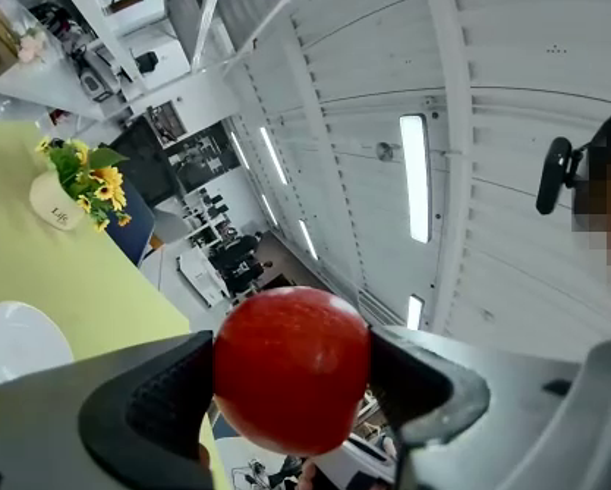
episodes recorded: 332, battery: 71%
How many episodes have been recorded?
332 episodes

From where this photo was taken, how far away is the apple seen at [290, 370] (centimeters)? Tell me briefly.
Looks like 8cm.

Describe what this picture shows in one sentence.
A gripper holds a shiny round red object in a large indoor workspace with long ceiling lights, beside a yellow-green tabletop with a pot of yellow flowers and a white round dish.

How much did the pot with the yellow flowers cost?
The photo can't show what the flower pot cost.

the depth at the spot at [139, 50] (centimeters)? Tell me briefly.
118cm from the camera.

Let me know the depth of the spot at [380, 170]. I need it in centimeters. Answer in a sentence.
That's 259cm.

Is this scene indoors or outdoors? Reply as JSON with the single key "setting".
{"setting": "indoors"}

